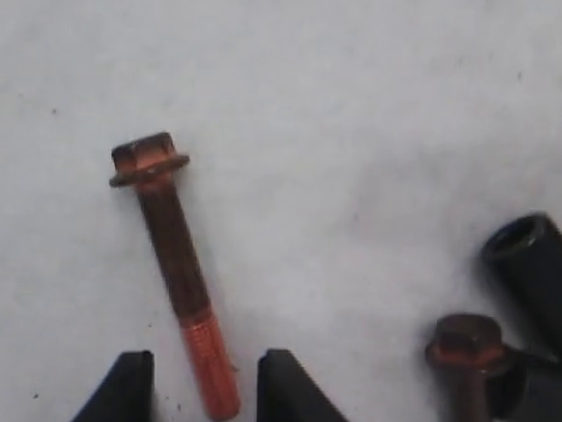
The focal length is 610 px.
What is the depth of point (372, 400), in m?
0.179
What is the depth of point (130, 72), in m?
0.167
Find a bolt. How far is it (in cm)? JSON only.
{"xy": [173, 269], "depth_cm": 16.3}
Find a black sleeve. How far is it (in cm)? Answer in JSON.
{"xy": [541, 274], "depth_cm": 15.7}
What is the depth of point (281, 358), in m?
0.111
